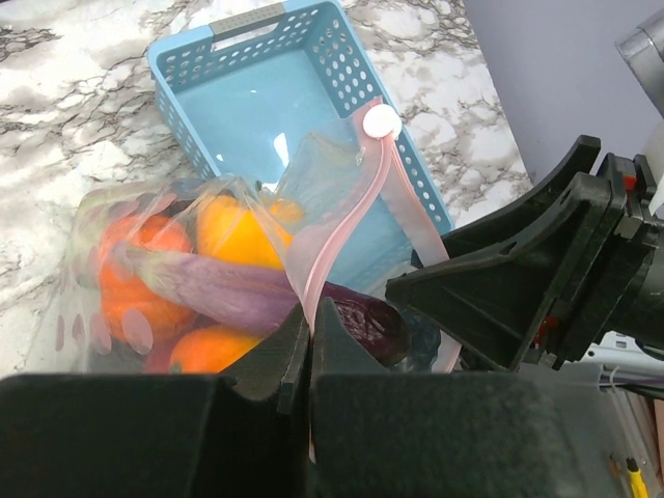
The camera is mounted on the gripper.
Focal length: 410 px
farthest of pixel x=582, y=413 and pixel x=36, y=292:
pixel x=582, y=413
pixel x=352, y=297 → pixel x=630, y=185 length:
13.9 cm
pixel x=144, y=115 distance from viewpoint:
40.1 cm
distance from camera to pixel x=175, y=220:
23.8 cm
pixel x=630, y=185 observed depth:
16.5 cm
closer one (pixel x=352, y=297, pixel x=468, y=62):
pixel x=352, y=297
Euclidean pixel x=175, y=220–pixel x=582, y=413:
71.5 cm
